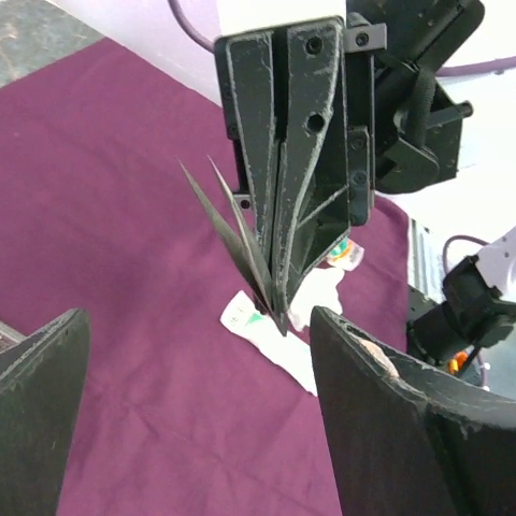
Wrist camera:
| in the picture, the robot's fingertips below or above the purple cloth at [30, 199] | Below. |
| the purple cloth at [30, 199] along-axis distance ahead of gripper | 26.8 centimeters. |
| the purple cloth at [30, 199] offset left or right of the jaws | Left: 17.3 centimeters. |
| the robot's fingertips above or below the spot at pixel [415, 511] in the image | Above. |
